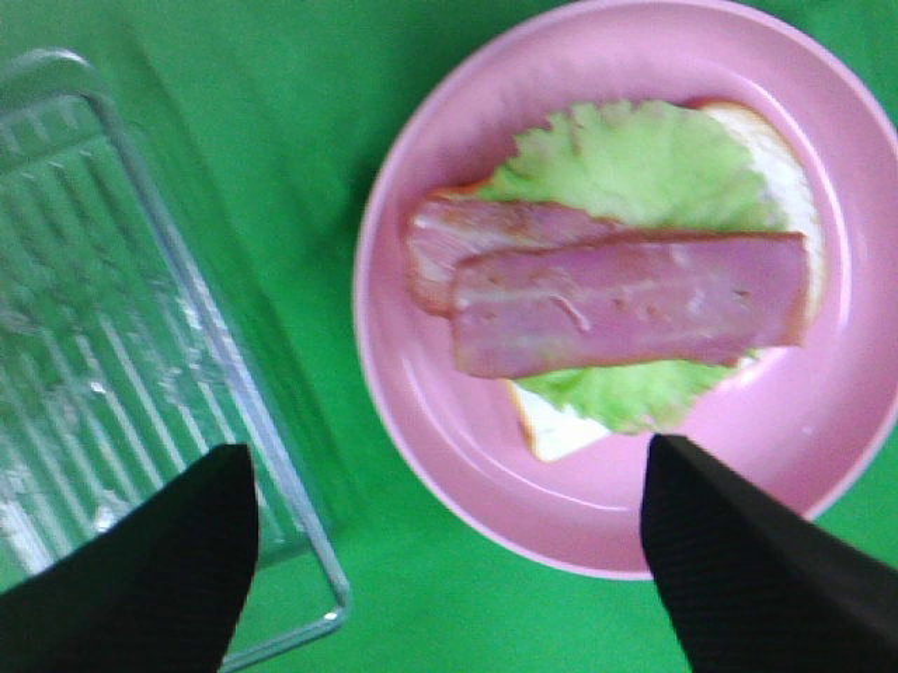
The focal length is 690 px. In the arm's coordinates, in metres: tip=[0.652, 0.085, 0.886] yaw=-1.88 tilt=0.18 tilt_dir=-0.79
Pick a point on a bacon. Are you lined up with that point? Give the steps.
Bacon: pixel (632, 302)
Where the gripper would land: (408, 313)
Offset right in the picture: about 0.078 m
Offset up in the picture: about 0.008 m
Picture right, in the arm's axes = (cos(yaw), sin(yaw)) = (cos(-1.88), sin(-1.88)) = (-0.304, -0.953)
Picture up, in the arm's axes = (-sin(yaw), cos(yaw)) = (0.953, -0.304)
Move = offset right * picture right + offset up * picture up = 0.078 * (-0.304, -0.953) + 0.008 * (0.953, -0.304) = (-0.016, -0.077) m
Target = tip + move = (0.652, 0.085) + (-0.016, -0.077) = (0.636, 0.008) m
Distance to move = sqrt((-0.016)^2 + (-0.077)^2) = 0.079 m
Lined up (within 0.02 m)? 0.079 >= 0.02, so no
